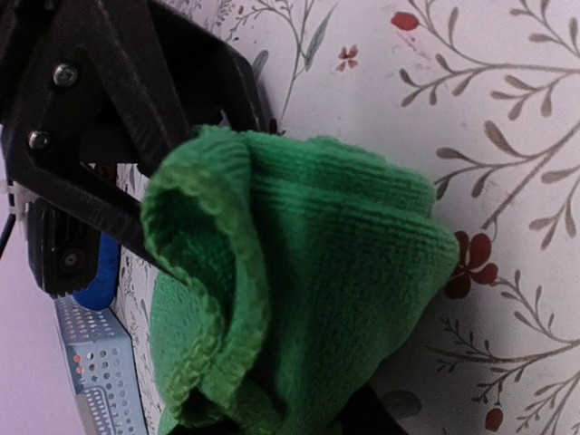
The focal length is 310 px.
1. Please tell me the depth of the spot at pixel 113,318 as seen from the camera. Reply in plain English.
It's about 34.7 cm away.
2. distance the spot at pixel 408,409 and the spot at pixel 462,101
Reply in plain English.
About 9.8 cm apart.
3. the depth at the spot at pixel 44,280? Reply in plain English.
Looks like 11.6 cm.
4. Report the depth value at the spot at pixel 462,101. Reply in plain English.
About 7.4 cm from the camera.
